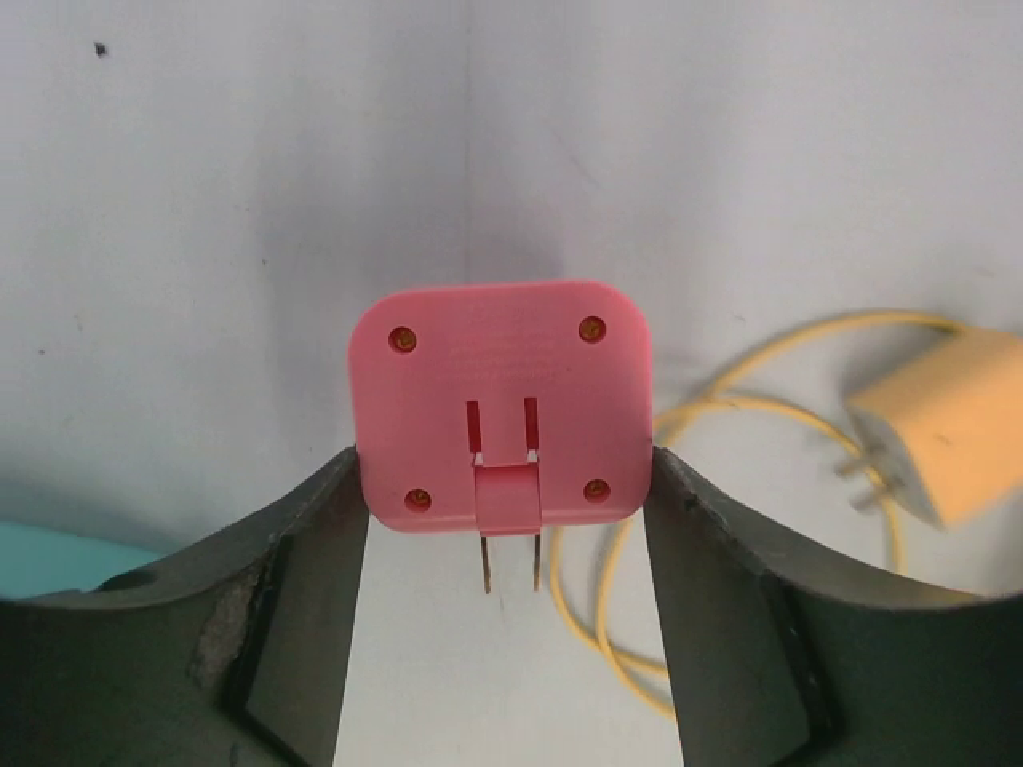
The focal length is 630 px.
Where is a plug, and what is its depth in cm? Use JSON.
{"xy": [939, 424], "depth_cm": 17.4}
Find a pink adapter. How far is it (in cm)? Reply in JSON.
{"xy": [502, 398], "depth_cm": 13.1}
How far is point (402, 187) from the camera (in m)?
0.18
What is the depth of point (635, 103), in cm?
17.7
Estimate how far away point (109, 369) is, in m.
0.18
